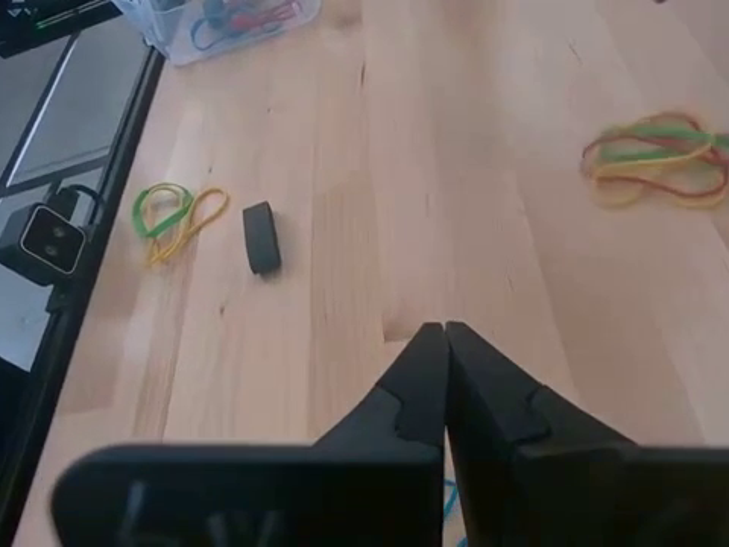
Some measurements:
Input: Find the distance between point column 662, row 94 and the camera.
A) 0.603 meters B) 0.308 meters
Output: B) 0.308 meters
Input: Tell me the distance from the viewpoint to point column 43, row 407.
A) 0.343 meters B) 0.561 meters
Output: A) 0.343 meters
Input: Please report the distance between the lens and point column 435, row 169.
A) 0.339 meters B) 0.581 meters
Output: A) 0.339 meters
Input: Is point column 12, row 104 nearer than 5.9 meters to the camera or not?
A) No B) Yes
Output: B) Yes
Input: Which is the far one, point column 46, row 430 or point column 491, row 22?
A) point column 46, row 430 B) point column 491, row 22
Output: B) point column 491, row 22
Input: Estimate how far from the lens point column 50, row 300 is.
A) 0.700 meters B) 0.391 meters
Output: B) 0.391 meters
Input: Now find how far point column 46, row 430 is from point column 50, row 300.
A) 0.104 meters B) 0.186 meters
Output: A) 0.104 meters
